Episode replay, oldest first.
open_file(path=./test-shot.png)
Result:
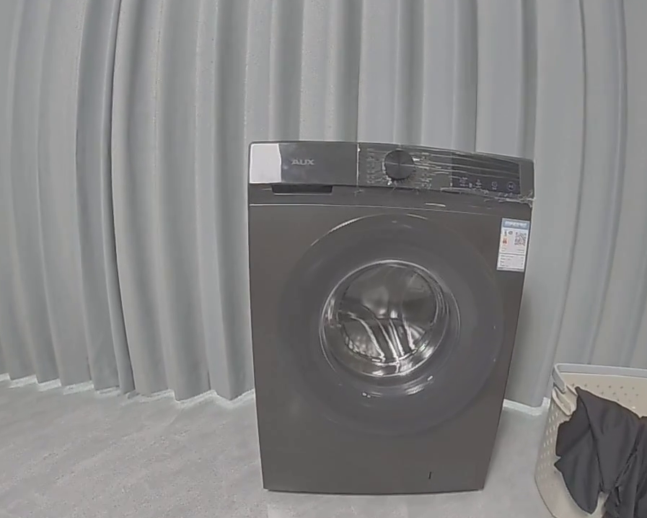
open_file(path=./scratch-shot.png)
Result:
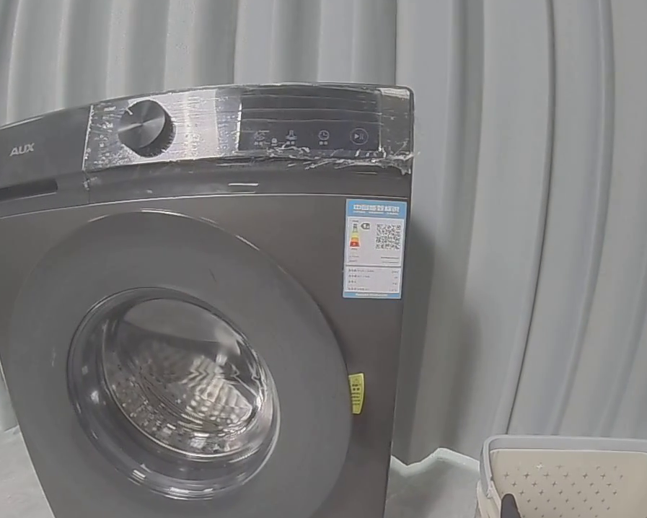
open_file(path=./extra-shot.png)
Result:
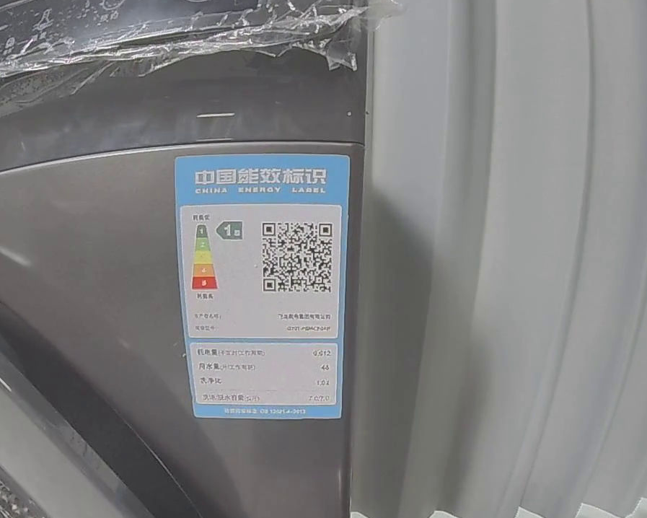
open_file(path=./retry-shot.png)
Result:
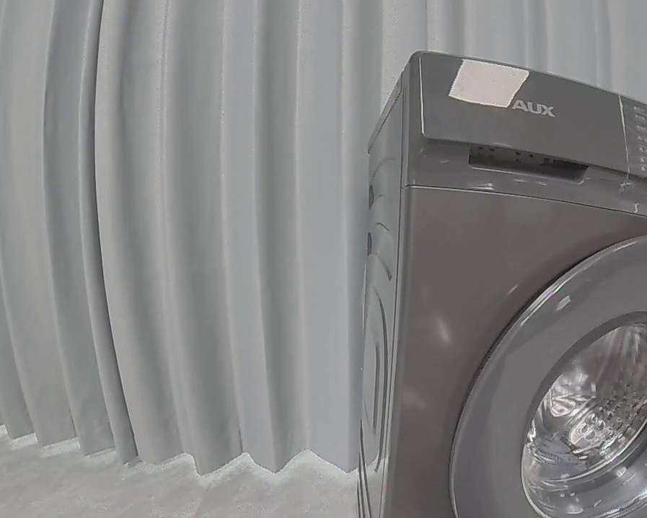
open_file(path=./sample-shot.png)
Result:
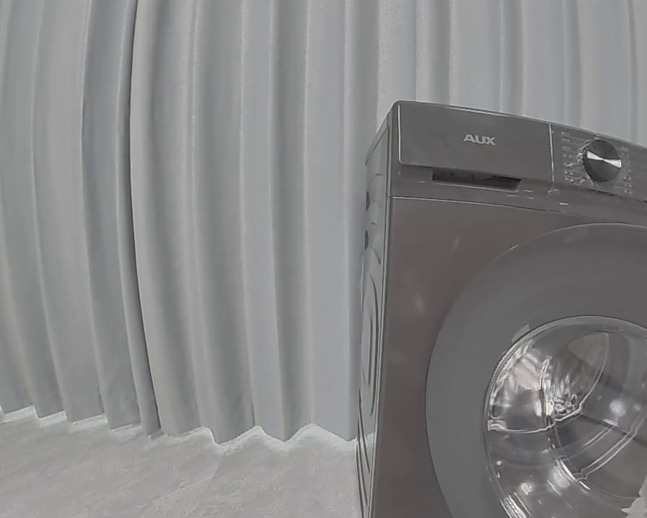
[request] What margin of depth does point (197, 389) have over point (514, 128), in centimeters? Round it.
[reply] Point (197, 389) sits 65 cm further back.
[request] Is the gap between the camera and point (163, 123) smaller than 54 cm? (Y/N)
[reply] N
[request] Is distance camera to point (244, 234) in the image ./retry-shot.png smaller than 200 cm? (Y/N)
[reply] Y
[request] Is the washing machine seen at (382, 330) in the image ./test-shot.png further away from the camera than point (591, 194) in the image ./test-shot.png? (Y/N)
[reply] N
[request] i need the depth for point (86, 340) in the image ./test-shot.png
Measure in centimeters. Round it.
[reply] Around 137 cm.
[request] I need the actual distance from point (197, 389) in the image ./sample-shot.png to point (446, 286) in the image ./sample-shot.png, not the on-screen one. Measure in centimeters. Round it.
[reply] My estimate is 92 cm.
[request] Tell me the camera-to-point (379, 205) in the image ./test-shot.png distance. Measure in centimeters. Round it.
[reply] Looks like 75 cm.
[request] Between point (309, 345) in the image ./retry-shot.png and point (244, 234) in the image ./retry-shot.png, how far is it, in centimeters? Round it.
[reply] Approximately 31 cm.
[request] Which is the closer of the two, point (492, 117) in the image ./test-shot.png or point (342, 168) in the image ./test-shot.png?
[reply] Point (342, 168) in the image ./test-shot.png, by the look of it.
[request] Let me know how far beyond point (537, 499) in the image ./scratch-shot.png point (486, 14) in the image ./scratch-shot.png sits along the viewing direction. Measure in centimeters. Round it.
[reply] 36 cm.
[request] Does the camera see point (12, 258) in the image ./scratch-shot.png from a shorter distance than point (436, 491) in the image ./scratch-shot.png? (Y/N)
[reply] Y
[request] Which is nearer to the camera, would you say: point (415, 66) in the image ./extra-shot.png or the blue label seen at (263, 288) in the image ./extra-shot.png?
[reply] The closer one is the blue label seen at (263, 288) in the image ./extra-shot.png.
